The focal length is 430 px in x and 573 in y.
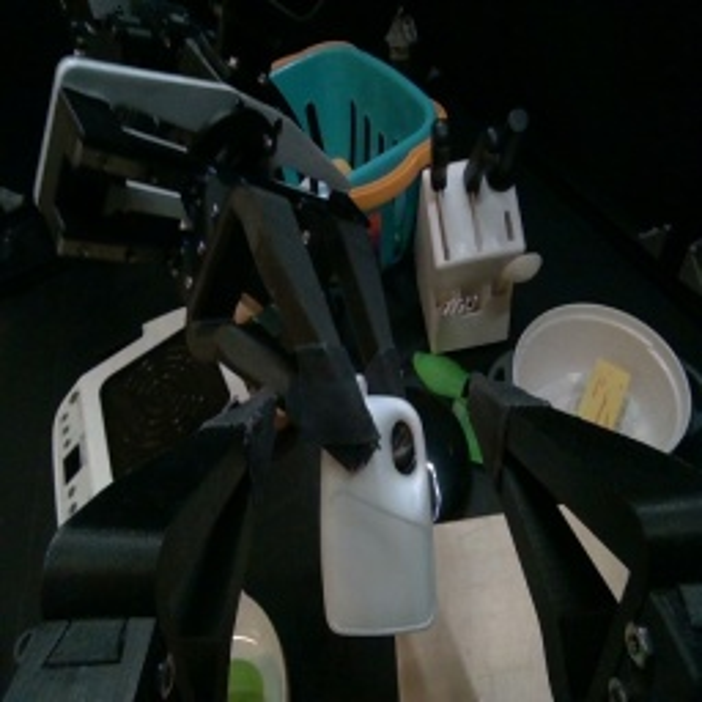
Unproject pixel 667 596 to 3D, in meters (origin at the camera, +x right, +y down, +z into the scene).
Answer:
(0.052, 0.031, 0.071)

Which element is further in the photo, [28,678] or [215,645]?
[215,645]

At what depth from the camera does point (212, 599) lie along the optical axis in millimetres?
104

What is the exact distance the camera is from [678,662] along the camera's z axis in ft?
0.21

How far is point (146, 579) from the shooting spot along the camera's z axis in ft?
0.23

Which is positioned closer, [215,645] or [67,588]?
[67,588]

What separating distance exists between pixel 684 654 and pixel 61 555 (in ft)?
0.33

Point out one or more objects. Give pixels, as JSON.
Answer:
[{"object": "white bowl", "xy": [604, 371]}, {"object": "white knife block", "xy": [473, 228]}, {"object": "basket", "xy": [357, 119]}]

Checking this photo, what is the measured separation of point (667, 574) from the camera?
0.234 feet

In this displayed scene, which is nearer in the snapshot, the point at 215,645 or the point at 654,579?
the point at 654,579

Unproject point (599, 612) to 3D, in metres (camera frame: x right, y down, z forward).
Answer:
(0.058, 0.047, 0.101)

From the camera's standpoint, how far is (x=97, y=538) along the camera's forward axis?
72mm

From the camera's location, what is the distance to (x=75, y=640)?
6.9 cm

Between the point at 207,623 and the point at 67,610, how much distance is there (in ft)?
0.12

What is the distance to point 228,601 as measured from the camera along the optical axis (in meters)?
0.10

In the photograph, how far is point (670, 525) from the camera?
0.236 ft
